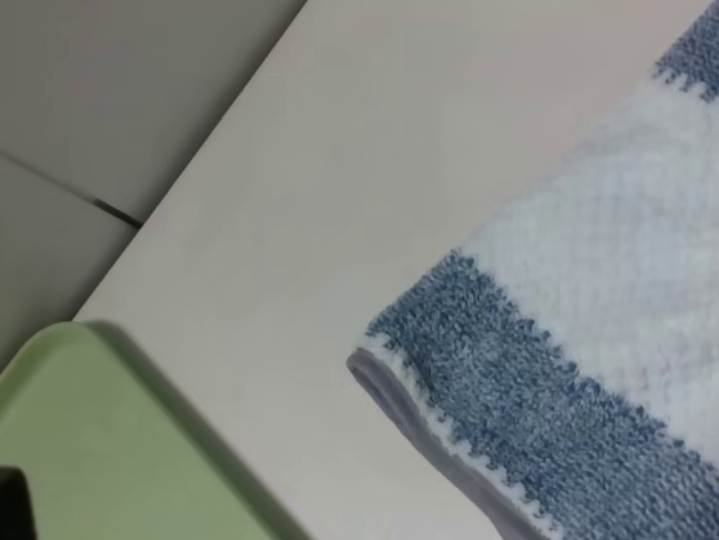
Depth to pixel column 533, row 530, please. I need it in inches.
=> Its depth is about 11.5 in.
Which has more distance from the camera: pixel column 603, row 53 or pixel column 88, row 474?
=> Pixel column 88, row 474, by depth.
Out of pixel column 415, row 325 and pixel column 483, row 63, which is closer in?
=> Looks like pixel column 415, row 325.
